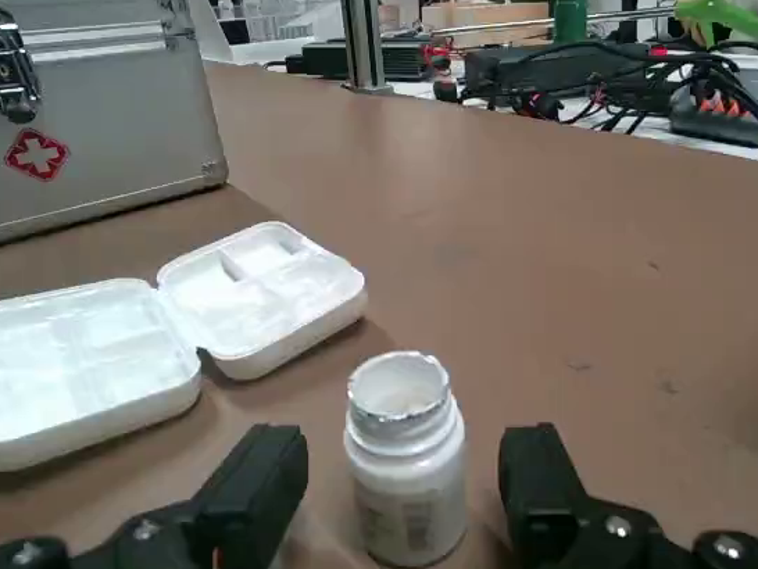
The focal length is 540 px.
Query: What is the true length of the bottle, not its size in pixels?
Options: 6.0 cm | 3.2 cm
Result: 6.0 cm
